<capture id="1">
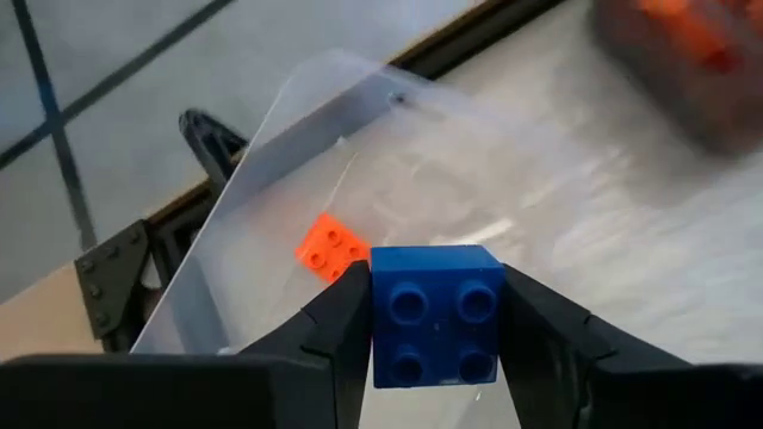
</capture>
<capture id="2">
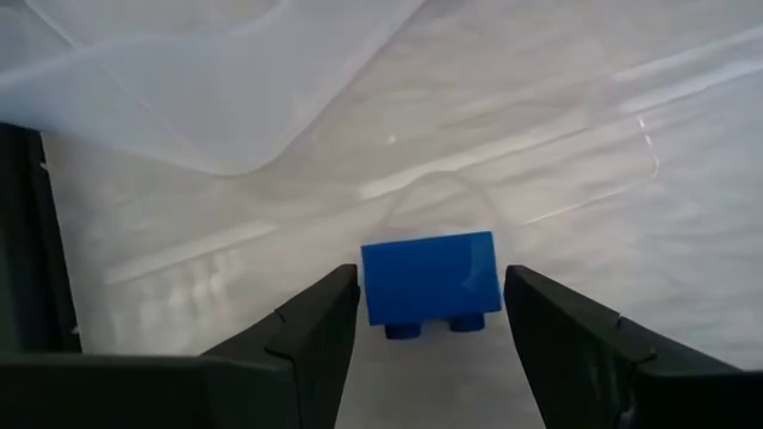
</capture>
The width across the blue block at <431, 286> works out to 2.2 cm.
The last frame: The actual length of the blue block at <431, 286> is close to 3.5 cm.
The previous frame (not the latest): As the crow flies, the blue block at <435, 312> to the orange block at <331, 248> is 13.1 cm.
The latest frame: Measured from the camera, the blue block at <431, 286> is 10.2 cm away.
